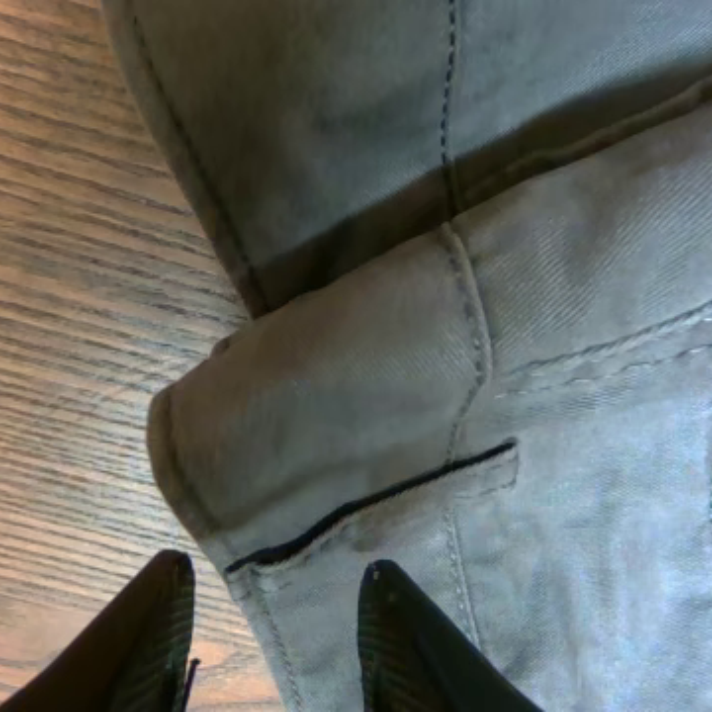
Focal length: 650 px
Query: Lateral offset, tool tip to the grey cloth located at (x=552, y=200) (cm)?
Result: Roughly 4.4 centimetres to the right.
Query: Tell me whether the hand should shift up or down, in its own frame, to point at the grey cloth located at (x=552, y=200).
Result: Move up.
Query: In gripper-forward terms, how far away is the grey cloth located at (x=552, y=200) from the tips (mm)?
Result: 32 millimetres.
